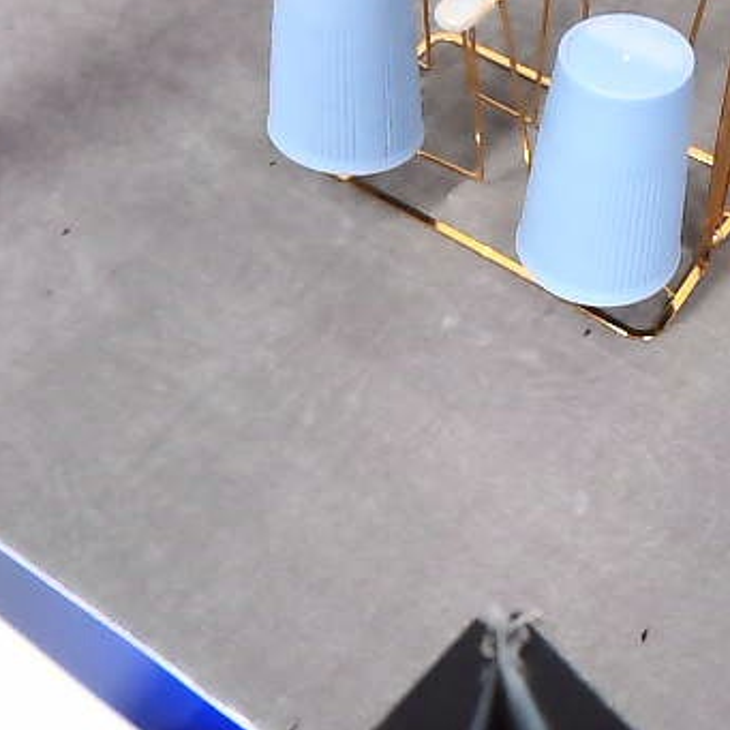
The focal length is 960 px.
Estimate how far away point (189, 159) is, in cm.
56.3
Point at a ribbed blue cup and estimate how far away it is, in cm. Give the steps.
Pixel: (600, 234)
Edges: (586, 302), (648, 17)
Span in the image = √((648 - 586)² + (302 - 17)²) = 292 px
Actual span ≈ 12.3 cm
Depth = focal length × actual span / span in the image = 960 × 12.3 / 292 = 40.4 cm
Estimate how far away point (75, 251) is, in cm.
53.6
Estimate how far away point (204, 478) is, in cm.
47.6
